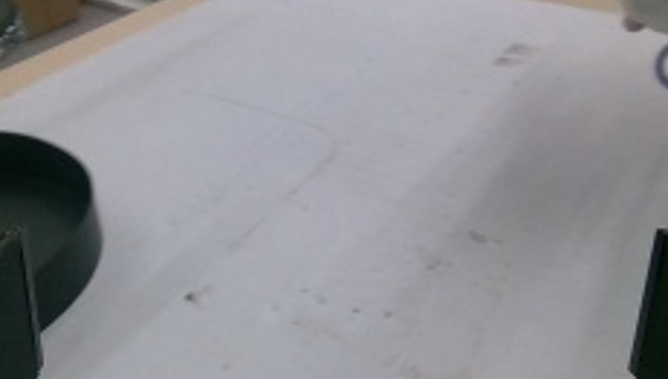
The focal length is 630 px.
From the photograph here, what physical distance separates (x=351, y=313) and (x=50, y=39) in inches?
93.32

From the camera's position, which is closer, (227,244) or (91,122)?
(227,244)

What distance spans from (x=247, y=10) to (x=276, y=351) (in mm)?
414

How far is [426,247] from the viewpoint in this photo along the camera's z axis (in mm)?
317

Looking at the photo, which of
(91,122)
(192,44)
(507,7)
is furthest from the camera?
(507,7)

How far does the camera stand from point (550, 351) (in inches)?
10.41

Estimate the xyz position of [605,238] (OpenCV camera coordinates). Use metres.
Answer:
(0.135, 0.025, 0.329)

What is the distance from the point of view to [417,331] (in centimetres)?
27.0

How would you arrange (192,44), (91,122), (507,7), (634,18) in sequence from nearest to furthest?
(634,18) < (91,122) < (192,44) < (507,7)

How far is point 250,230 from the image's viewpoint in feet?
1.06

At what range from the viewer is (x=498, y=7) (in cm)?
60.7

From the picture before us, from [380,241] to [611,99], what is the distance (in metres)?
0.23

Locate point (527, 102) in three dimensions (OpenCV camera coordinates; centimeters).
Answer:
(13.2, -5.9, 45.0)

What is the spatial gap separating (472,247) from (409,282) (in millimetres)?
43

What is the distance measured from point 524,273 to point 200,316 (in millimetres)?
152

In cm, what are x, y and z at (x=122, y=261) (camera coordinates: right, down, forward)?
(-10.3, 3.5, 29.7)

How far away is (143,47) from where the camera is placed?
516mm

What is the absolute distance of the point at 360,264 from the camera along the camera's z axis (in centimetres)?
30.3

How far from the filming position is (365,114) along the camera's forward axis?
42.8 centimetres

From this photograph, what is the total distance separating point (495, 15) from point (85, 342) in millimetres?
471

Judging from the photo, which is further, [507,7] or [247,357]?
[507,7]

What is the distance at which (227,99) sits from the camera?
1.448ft

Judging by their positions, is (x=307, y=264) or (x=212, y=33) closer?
(x=307, y=264)
